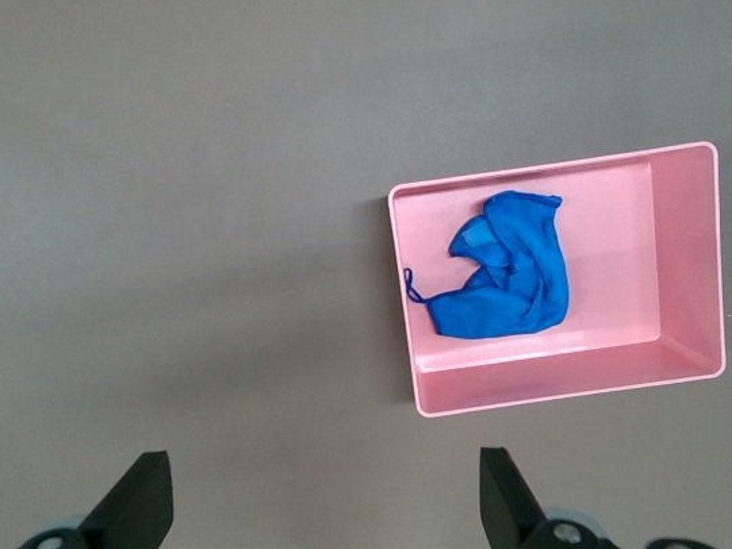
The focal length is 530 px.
the point at (237, 536) depth estimate: 69 cm
camera-to-point at (305, 486) distance: 68 cm
deeper of the point at (702, 221) and the point at (57, 314): the point at (57, 314)
depth of the point at (669, 444): 67 cm
